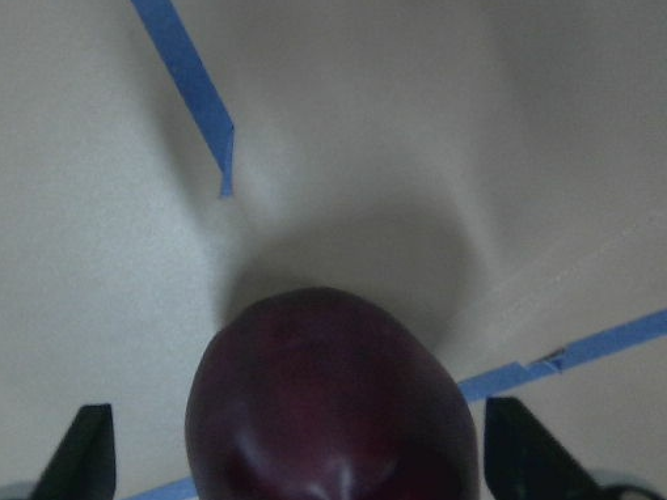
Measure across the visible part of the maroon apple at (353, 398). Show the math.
Actual size: about 7.8 cm
Endpoints: (189, 398), (463, 398)
Size in pixels = 463 - 189 = 274 px
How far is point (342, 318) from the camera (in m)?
0.173
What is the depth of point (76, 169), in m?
0.186
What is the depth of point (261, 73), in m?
0.172
